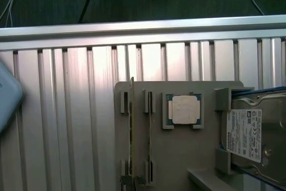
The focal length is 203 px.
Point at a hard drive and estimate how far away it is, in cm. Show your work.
Position in the image: (245, 134)
Opposite edges: (253, 91), (253, 175)
Span in pixels = 175 − 91 = 84 px
True span ≈ 10.4 cm
Distance from the camera = focal length × true span ÷ span in pixels = 203 × 10.4 ÷ 84 = 25.1 cm
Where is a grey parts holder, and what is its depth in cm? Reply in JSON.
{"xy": [173, 153], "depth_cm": 32.4}
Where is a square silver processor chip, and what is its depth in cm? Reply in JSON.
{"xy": [183, 109], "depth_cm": 30.8}
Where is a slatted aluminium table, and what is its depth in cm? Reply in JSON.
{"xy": [76, 121], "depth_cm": 32.9}
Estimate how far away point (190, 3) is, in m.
1.152
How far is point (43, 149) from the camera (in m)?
0.329
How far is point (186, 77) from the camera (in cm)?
33.0
